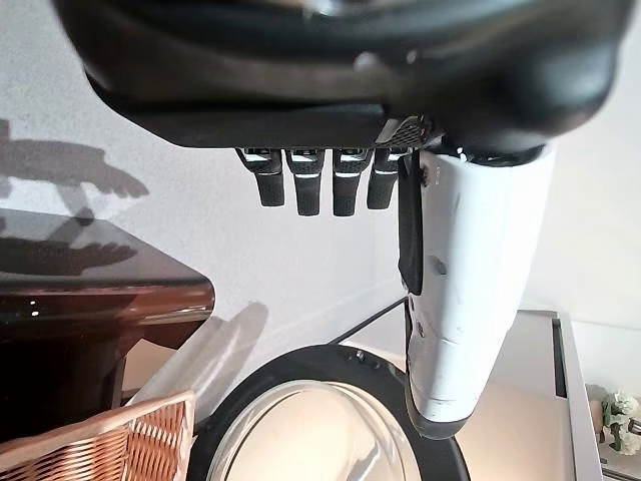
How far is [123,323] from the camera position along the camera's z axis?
31.1 centimetres

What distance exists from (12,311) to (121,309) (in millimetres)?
78

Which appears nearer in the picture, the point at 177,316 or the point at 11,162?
the point at 177,316

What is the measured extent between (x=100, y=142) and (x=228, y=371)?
617 mm

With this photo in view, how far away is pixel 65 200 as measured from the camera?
0.561 m

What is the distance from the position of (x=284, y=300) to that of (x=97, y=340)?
0.719 m

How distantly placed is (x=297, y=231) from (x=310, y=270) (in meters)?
0.152

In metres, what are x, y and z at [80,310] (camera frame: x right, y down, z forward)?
(-0.215, 0.066, 0.278)

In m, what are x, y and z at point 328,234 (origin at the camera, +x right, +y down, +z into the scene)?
(-0.001, 0.002, 1.153)

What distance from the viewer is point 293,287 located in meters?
1.039

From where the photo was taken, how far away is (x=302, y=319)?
3.564ft

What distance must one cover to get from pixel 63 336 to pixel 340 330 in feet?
3.518

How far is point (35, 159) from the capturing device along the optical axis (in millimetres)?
523

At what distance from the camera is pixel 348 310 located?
1.304 m

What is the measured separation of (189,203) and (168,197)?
50 mm

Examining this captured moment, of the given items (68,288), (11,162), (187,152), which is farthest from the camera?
(187,152)

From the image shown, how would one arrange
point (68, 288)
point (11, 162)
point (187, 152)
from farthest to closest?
point (187, 152)
point (11, 162)
point (68, 288)

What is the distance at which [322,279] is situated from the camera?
45.26 inches

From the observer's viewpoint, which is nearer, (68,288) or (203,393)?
(68,288)

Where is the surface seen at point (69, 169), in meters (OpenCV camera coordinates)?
(-0.454, -0.113, 0.562)

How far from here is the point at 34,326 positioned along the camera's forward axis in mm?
253

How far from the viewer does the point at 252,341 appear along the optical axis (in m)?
0.919
